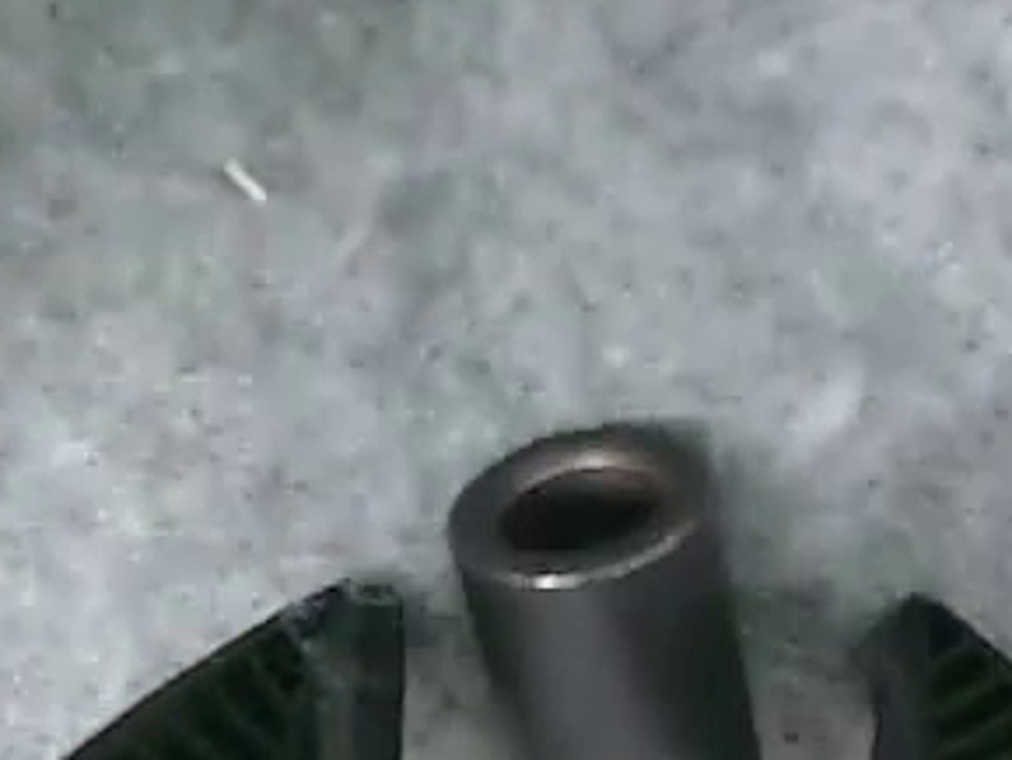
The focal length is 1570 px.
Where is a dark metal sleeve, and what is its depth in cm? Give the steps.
Pixel: (614, 723)
Edge pixels: (497, 713), (744, 663)
Span in pixels = √((744 − 497)² + (713 − 663)²) = 252 px
True span ≈ 1.8 cm
Distance from the camera = focal length × true span / span in pixels = 1570 × 1.8 / 252 = 11.2 cm
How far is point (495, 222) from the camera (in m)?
0.104
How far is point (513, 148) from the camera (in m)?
0.102
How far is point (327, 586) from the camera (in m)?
0.118
